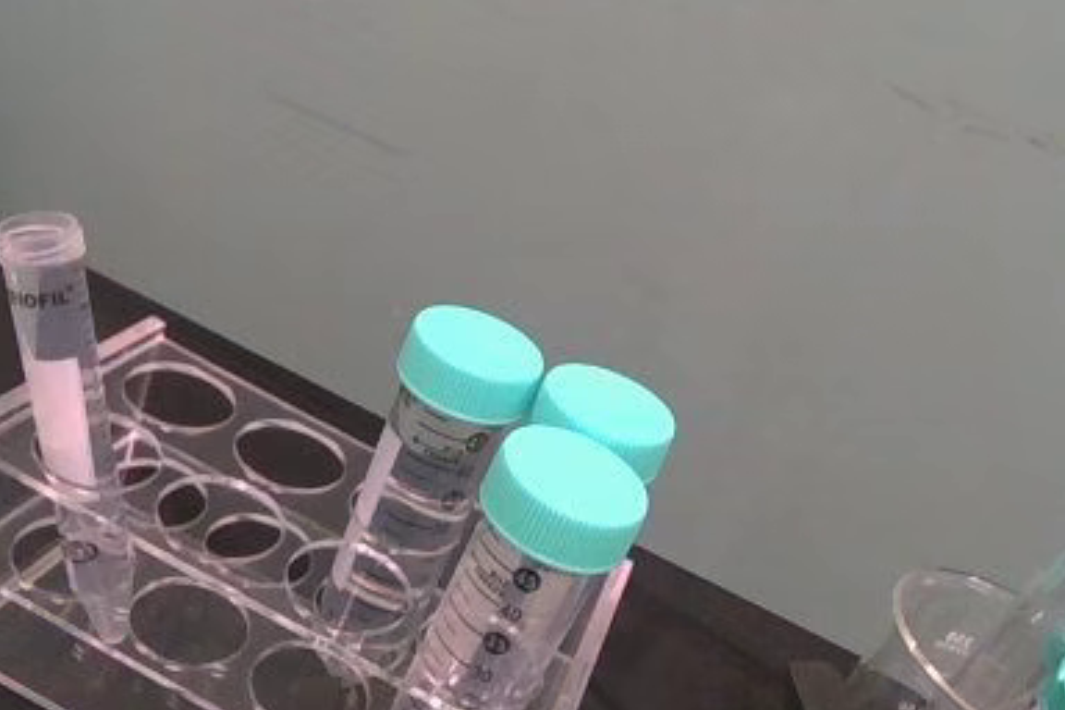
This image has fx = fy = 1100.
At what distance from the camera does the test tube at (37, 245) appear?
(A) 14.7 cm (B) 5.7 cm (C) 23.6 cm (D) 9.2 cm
C
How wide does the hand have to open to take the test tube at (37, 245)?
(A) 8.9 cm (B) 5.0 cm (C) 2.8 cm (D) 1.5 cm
D
